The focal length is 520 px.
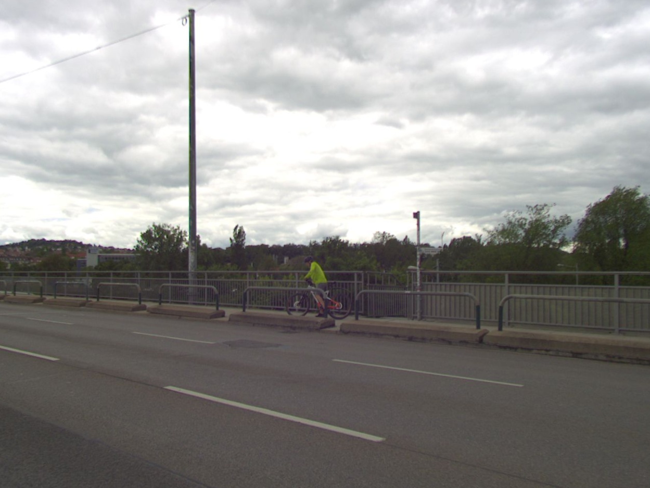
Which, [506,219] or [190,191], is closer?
[190,191]

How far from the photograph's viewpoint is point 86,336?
36.6ft

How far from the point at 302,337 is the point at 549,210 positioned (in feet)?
156

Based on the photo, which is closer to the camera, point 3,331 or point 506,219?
point 3,331

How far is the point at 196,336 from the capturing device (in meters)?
11.4

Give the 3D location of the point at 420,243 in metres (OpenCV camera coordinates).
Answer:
(2.54, -0.01, 14.27)

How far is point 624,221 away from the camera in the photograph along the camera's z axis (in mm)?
55988

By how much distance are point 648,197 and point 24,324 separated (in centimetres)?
6048

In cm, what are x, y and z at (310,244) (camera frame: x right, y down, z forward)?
(-91, 5, 3081)

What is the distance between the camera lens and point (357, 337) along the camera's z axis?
38.5ft

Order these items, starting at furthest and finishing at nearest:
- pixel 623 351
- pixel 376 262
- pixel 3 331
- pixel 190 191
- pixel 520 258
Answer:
pixel 520 258
pixel 376 262
pixel 190 191
pixel 3 331
pixel 623 351

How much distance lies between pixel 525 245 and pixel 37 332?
50107mm

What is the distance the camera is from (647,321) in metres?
11.3

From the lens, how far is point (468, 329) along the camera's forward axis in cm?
1267

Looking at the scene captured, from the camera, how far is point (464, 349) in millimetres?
10264

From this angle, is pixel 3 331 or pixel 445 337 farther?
pixel 3 331

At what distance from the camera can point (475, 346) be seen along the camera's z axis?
10.3 m

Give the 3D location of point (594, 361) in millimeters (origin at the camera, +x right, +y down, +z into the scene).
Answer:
(4436, 1894, 8960)

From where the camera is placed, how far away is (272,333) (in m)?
12.4

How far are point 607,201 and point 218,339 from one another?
57.8 m

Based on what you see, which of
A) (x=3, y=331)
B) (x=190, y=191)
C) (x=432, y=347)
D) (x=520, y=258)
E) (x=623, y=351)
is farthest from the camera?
(x=520, y=258)

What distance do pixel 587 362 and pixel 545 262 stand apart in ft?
157

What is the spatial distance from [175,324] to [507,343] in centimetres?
899
